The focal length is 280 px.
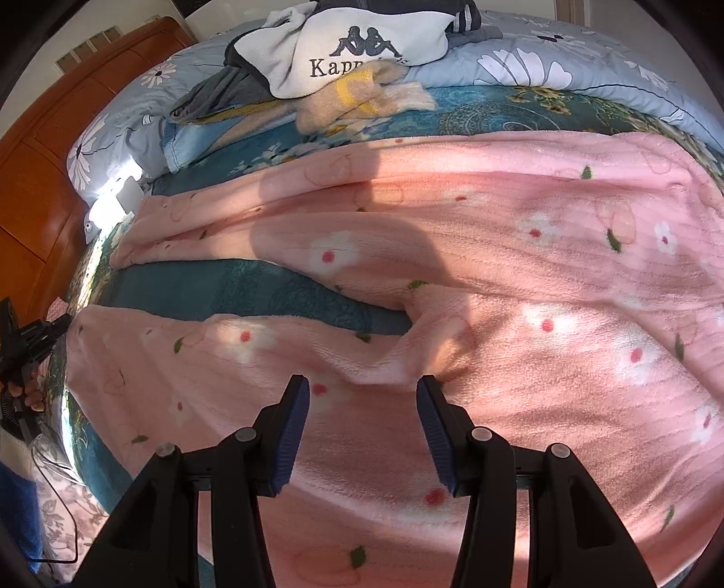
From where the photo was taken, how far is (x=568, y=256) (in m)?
0.136

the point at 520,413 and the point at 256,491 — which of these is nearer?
the point at 256,491

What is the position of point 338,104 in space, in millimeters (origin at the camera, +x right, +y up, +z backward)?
(-27, 246, -263)

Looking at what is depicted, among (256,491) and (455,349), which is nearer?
(256,491)

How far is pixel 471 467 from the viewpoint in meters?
0.067

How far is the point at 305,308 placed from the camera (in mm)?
200

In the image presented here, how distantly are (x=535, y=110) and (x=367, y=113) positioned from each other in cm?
21.8

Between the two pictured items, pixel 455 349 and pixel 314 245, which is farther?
pixel 314 245

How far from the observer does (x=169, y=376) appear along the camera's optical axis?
0.211m

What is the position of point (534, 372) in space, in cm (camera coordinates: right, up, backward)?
(8.7, -3.1, -11.7)

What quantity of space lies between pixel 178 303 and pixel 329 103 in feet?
0.952

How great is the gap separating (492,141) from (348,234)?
0.456 feet

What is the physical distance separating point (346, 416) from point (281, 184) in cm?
19.8

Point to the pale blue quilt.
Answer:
(565, 68)

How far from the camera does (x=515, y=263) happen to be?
14.3cm

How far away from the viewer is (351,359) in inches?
6.28

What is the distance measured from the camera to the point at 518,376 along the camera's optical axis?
4.67 inches

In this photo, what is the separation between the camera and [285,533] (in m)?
0.124
